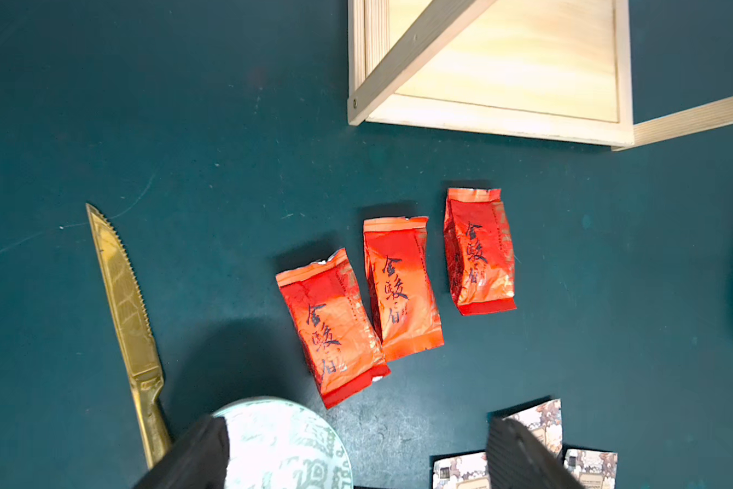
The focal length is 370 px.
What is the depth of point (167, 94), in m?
0.253
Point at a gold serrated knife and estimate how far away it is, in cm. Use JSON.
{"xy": [119, 280], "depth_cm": 23.9}
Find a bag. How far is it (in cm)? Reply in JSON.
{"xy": [480, 252], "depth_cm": 30.6}
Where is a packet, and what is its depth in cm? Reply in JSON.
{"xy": [319, 287], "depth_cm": 26.5}
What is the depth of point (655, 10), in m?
0.429
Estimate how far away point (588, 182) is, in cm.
38.4
